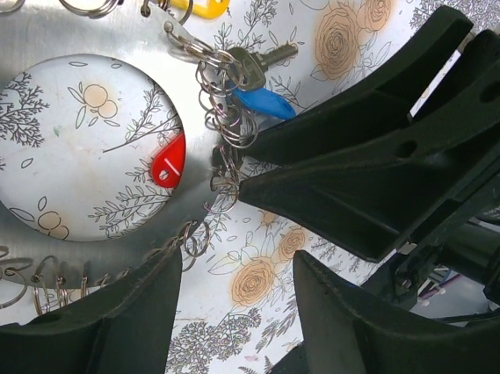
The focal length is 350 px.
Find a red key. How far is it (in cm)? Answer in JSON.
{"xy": [170, 158], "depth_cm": 18.1}
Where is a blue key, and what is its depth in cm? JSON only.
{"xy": [264, 101], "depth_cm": 18.6}
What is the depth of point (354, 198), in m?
0.17
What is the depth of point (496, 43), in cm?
13.9
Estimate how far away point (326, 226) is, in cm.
18.2
